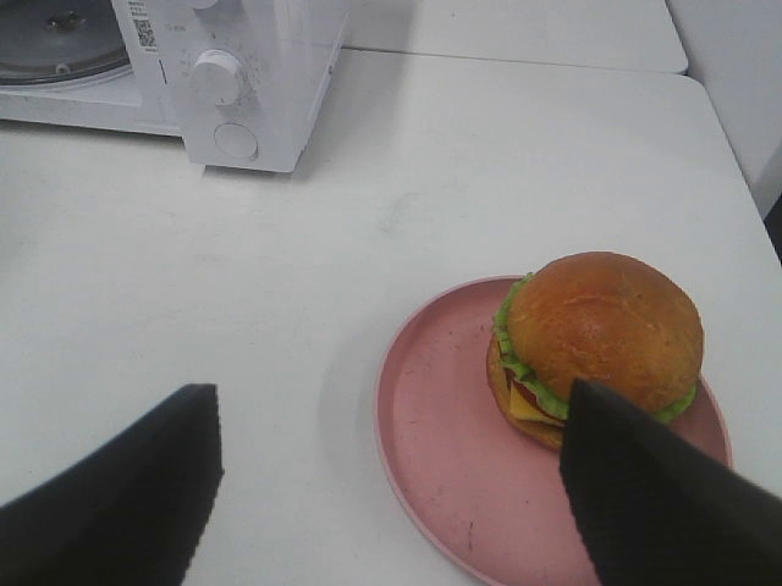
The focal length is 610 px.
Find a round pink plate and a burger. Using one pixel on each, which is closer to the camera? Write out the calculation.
Round pink plate: at (452, 427), depth ~ 38.4 cm
Burger: at (600, 336), depth ~ 31.6 cm
Comparison: 31.6 < 38.4
Answer: burger
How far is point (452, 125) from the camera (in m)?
0.610
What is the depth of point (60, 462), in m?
0.371
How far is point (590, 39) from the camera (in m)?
0.729
